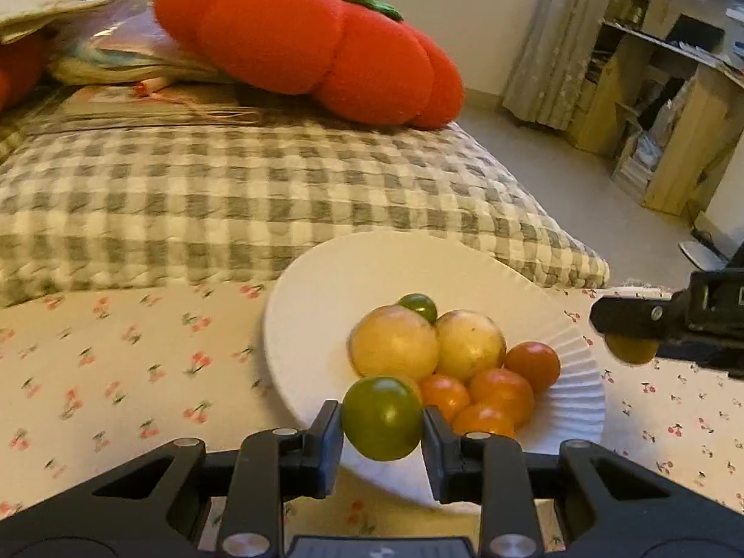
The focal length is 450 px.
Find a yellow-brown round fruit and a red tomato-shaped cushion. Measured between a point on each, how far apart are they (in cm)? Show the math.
Yellow-brown round fruit: at (392, 342), depth ≈ 24.4 cm
Red tomato-shaped cushion: at (379, 81), depth ≈ 37.0 cm
Gap in the image plane ≈ 22.2 cm
Depth gap = 37.0 - 24.4 = 12.6 cm
Distance = √(gap in the image plane² + depth gap²) = √(22.2² + 12.6²) = 25.5 cm
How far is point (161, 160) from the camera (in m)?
0.30
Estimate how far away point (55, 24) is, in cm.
35.0
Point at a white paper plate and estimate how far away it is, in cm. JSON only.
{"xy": [348, 275], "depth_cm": 29.3}
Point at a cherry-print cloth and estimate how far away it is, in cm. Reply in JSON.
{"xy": [27, 399], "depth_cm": 20.8}
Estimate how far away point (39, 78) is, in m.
0.38
